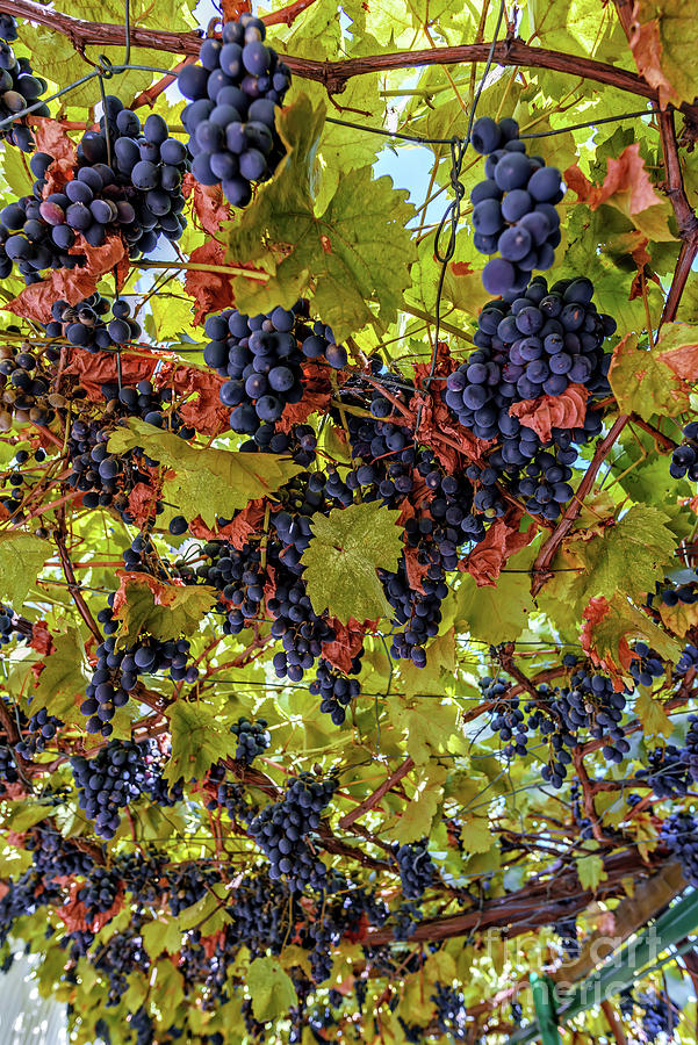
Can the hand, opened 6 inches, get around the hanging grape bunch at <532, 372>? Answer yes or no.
Yes.
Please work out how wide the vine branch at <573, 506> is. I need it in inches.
0.5 inches.
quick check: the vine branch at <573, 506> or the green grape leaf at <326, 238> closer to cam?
The green grape leaf.
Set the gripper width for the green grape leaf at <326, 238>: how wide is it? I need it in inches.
5.1 inches.
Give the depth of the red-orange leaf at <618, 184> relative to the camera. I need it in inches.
20.1 inches.
